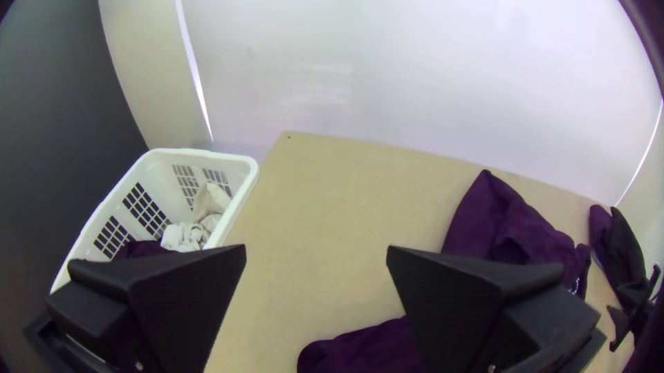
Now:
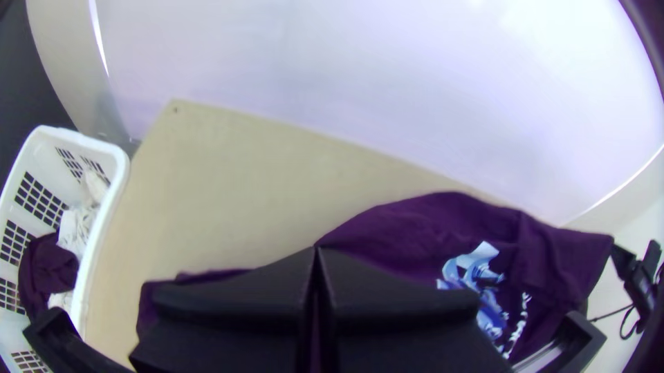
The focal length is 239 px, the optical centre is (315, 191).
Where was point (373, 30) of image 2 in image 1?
[414, 72]
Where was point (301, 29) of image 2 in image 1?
[368, 79]
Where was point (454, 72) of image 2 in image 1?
[474, 88]
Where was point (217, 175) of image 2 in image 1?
[329, 171]
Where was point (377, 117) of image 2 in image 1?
[431, 137]
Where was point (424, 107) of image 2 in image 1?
[462, 121]
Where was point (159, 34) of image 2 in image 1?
[262, 89]
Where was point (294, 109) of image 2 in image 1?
[371, 141]
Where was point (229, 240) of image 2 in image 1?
[344, 205]
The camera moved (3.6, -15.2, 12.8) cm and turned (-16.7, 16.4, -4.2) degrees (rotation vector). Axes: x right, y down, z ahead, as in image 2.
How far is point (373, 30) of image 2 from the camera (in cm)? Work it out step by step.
Match in image 1: (414, 72)
Lens distortion: too large to triangulate
Depth ≈ 30.7 cm
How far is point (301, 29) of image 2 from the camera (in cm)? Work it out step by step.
Match in image 1: (368, 79)
Lens distortion: too large to triangulate
Depth ≈ 32.6 cm
